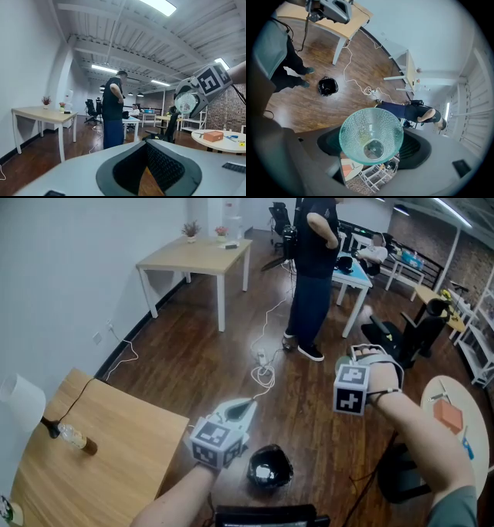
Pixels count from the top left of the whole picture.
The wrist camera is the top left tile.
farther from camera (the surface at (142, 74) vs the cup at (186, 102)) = The surface at (142, 74)
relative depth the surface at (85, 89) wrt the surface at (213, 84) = 18.6 feet
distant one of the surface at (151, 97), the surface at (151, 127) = The surface at (151, 97)
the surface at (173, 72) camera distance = 11.3 feet
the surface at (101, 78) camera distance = 18.3 feet
